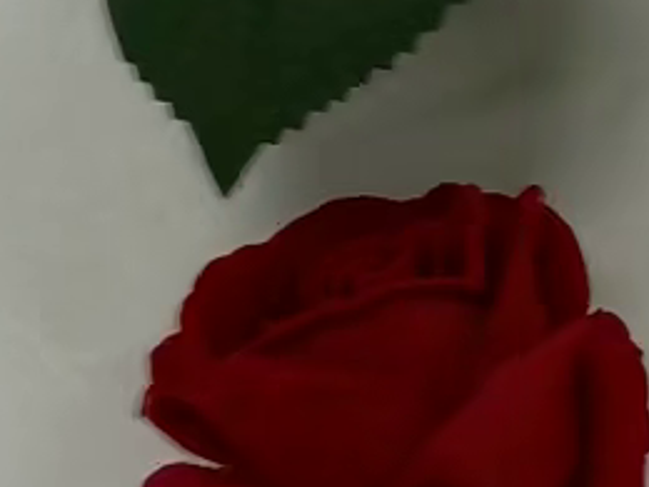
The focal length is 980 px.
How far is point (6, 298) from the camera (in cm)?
19.1
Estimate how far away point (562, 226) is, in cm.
17.4
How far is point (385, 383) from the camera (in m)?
0.141
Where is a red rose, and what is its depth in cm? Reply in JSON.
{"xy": [473, 478], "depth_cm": 14.0}
